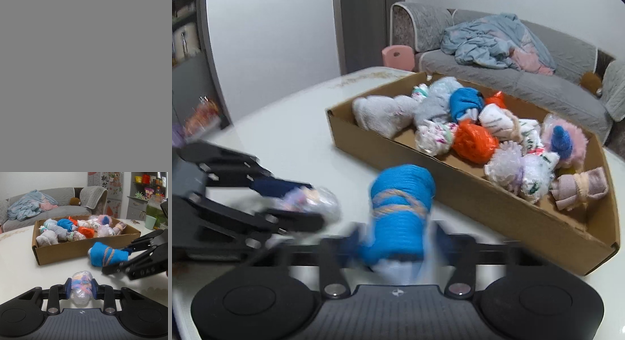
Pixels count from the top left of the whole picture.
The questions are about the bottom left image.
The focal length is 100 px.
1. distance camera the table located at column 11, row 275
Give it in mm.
173 millimetres
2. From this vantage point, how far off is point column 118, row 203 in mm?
1484 millimetres
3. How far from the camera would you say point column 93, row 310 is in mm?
56 millimetres
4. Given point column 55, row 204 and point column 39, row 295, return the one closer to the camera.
point column 39, row 295
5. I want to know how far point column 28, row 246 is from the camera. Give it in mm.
274 millimetres
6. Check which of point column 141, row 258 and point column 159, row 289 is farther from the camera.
point column 159, row 289
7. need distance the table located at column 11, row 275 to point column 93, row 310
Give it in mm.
209 millimetres
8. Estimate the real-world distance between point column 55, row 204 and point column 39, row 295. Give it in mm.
1608 millimetres
